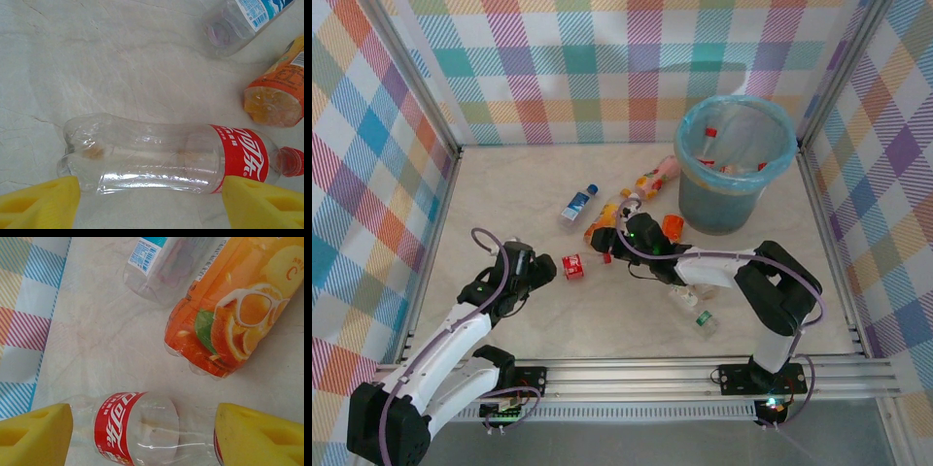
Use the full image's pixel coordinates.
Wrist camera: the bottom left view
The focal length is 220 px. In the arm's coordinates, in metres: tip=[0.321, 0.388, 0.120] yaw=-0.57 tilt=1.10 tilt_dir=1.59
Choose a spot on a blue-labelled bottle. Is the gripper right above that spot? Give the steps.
Blue-labelled bottle: at (177, 241)
Going straight down, the gripper lands at: (250, 415)
Gap right in the image ≈ -0.018 m
Gap up in the image ≈ 0.144 m
Image right, in the arm's axes = (cos(yaw), sin(yaw)) = (cos(-0.57), sin(-0.57)) = (0.842, -0.540)
Image up, in the arm's axes = (-sin(yaw), cos(yaw)) = (0.540, 0.842)
Move = gap right × image right + gap up × image up = -0.018 × (0.842, -0.540) + 0.144 × (0.540, 0.842) = (0.063, 0.131) m
Target = tip + move = (0.321, 0.388) + (0.063, 0.131) = (0.384, 0.519) m
Length of the move = √(0.063² + 0.131²) = 0.145 m
Lined up (within 0.02 m)? 0.145 ≥ 0.02, so no
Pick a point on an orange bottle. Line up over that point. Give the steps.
Orange bottle: at (238, 291)
Going straight down, the gripper lands at: (250, 415)
Gap right in the image ≈ 0.031 m, ignoring height (the point only appears left of the landing spot because of the viewpoint)
Gap up in the image ≈ 0.065 m
Image right, in the arm's axes = (cos(yaw), sin(yaw)) = (cos(-0.57), sin(-0.57)) = (0.842, -0.540)
Image up, in the arm's axes = (-sin(yaw), cos(yaw)) = (0.540, 0.842)
Move = gap right × image right + gap up × image up = 0.031 × (0.842, -0.540) + 0.065 × (0.540, 0.842) = (0.061, 0.038) m
Target = tip + move = (0.321, 0.388) + (0.061, 0.038) = (0.382, 0.426) m
Length of the move = √(0.061² + 0.038²) = 0.072 m
Already lined up (within 0.02 m)? 0.072 ≥ 0.02, so no
